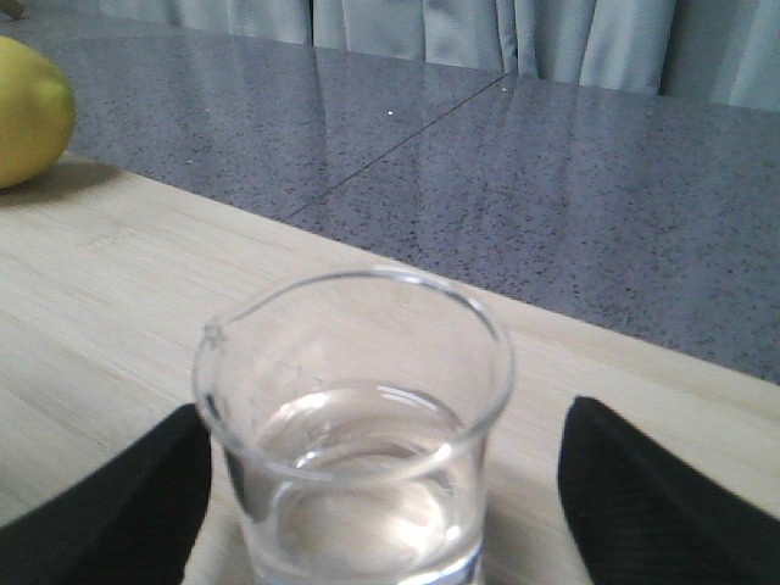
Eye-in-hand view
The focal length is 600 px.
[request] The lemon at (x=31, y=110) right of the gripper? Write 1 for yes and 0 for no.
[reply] 0
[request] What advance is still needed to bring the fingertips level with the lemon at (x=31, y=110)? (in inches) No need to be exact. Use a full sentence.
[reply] Counting only the direction the gripper points, the lemon at (x=31, y=110) is ahead of the jaw tips by 6 inches.
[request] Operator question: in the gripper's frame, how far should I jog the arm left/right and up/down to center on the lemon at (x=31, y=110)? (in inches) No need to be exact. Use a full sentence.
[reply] The sideways and vertical offset from the gripper's axis to the lemon at (x=31, y=110) is 6 inches left and 2 inches up.
